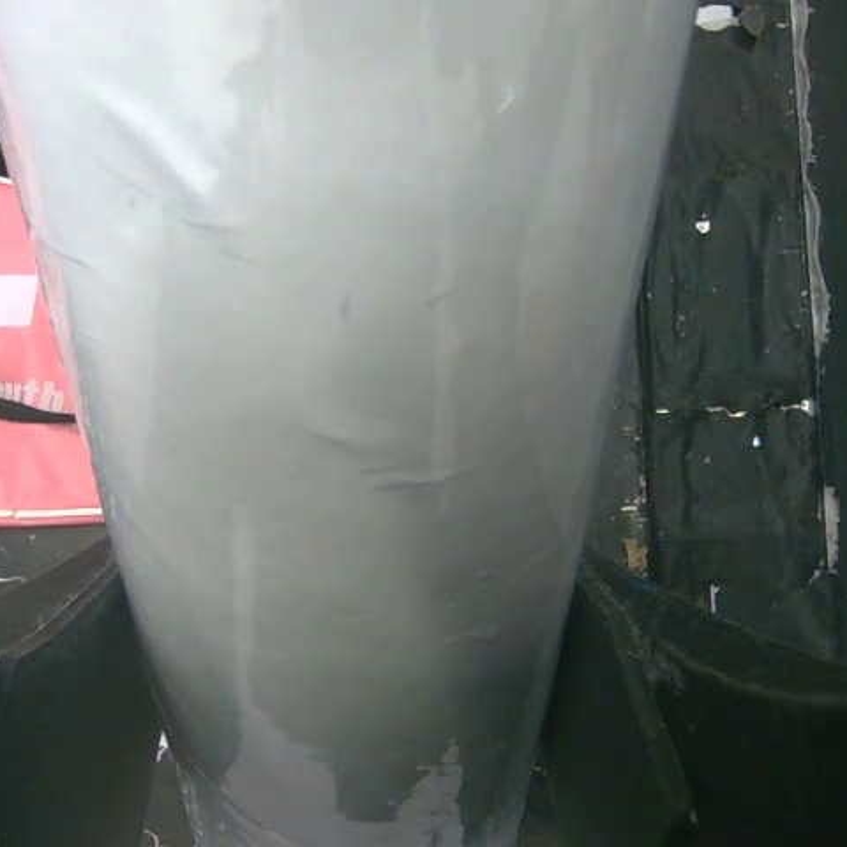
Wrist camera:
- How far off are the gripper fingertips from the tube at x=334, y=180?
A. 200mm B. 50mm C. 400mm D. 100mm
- D. 100mm
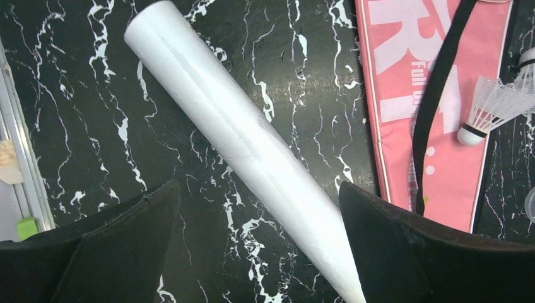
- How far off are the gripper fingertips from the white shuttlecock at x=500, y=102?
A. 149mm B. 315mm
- B. 315mm
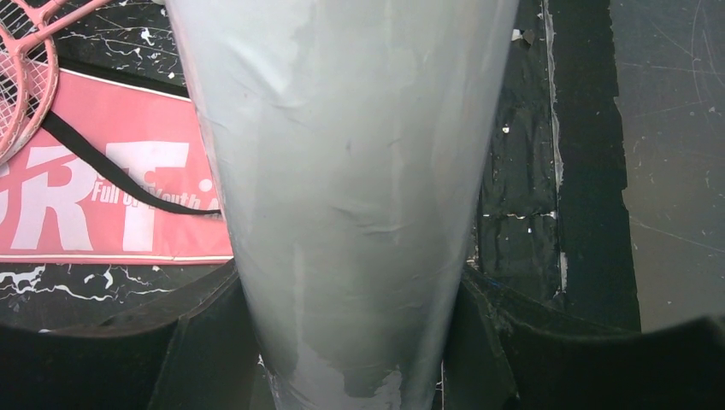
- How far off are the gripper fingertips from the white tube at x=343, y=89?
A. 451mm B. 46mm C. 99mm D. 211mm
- C. 99mm
